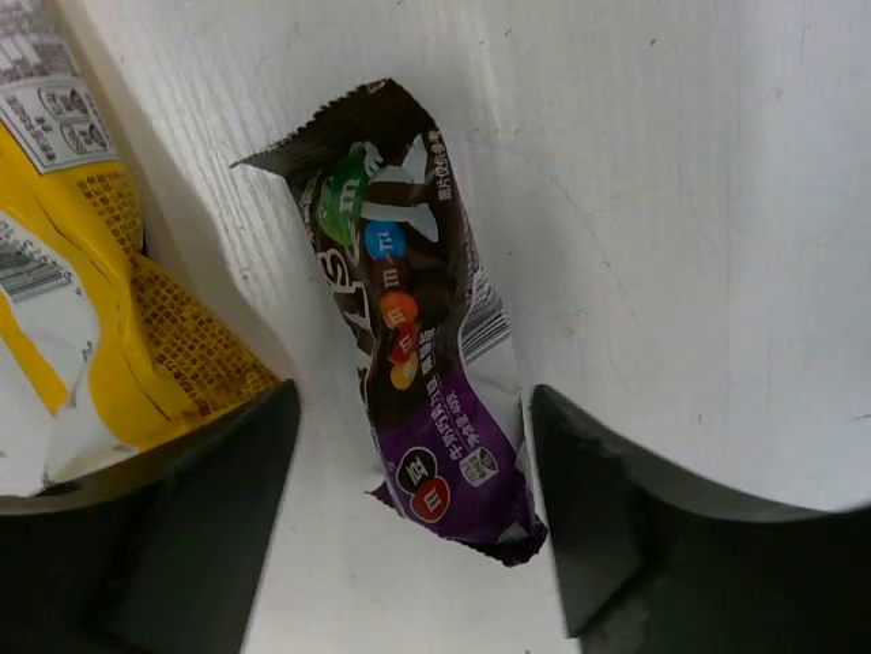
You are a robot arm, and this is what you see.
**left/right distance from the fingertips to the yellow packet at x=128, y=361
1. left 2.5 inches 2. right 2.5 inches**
1.

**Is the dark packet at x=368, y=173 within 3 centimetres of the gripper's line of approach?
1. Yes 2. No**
2.

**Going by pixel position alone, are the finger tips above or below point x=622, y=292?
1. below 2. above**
1.

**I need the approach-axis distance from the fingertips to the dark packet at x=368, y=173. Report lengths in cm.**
1.0 centimetres

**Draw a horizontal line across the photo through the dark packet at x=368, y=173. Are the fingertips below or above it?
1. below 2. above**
1.

